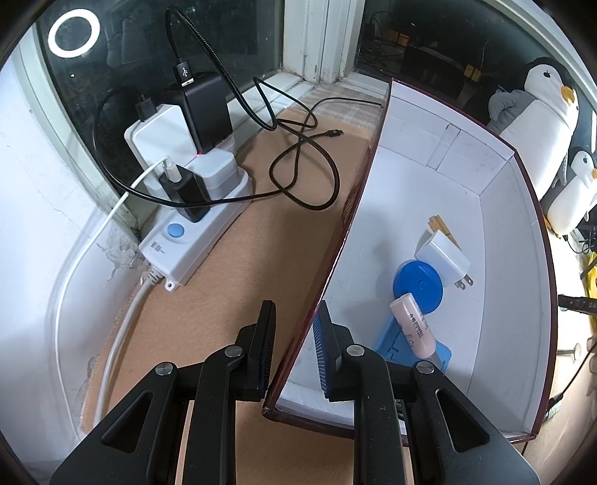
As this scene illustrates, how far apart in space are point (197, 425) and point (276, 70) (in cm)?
47.3

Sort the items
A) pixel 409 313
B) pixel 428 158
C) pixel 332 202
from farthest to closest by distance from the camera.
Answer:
pixel 428 158, pixel 332 202, pixel 409 313

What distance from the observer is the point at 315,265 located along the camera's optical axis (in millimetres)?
201

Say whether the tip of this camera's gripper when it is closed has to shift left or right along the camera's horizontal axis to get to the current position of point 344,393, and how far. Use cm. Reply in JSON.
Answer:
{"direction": "right", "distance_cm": 1.7}

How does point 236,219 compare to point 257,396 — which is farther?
point 236,219

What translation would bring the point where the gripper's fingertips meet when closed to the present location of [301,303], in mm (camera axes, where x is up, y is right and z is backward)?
(-12, 6, -55)

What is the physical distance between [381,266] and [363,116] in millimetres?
263

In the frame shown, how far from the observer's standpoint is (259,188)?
236 millimetres

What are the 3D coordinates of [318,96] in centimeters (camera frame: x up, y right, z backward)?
(26.9, 4.2, -34.5)

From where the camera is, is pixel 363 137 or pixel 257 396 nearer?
pixel 257 396

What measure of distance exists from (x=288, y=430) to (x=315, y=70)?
526 millimetres

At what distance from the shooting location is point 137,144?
0.407 ft

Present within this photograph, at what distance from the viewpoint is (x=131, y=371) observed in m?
0.15

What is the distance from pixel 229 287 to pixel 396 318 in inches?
5.51

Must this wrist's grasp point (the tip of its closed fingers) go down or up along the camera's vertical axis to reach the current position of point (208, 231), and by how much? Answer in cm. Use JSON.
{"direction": "up", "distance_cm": 4.8}

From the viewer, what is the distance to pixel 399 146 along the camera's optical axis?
0.875 ft

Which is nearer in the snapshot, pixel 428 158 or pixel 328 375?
pixel 328 375

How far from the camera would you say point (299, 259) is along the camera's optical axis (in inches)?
8.00

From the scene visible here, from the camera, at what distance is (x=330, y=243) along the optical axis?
21.1 cm

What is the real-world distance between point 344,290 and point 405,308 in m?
0.05

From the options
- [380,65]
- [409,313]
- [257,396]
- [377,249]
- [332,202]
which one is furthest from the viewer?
[380,65]

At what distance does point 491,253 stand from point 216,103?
0.32 m

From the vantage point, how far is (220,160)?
0.581 ft

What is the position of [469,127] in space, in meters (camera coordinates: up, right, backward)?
(0.143, 0.210, -0.188)

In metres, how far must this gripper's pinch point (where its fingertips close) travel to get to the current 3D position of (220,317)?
0.08

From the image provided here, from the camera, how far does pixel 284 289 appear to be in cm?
19.0

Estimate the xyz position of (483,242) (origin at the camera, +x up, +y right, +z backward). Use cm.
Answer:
(0.6, 23.8, -21.8)
